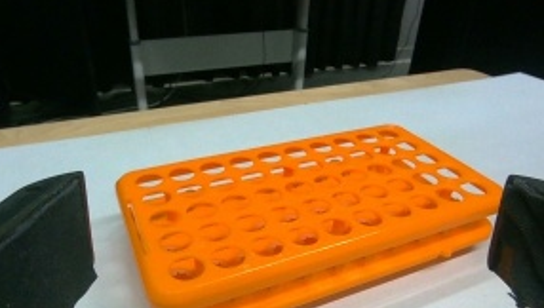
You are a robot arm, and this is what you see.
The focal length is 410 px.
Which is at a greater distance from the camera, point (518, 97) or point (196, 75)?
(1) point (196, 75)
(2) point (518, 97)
1
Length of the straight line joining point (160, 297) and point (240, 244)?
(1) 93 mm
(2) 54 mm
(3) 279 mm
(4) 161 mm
2
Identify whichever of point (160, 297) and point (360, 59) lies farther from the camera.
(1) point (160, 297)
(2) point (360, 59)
2
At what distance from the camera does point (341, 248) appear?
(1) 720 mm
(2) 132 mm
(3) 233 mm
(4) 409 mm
3
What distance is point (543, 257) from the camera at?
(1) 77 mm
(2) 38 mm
1
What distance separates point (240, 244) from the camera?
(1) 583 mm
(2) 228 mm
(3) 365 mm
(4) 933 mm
2
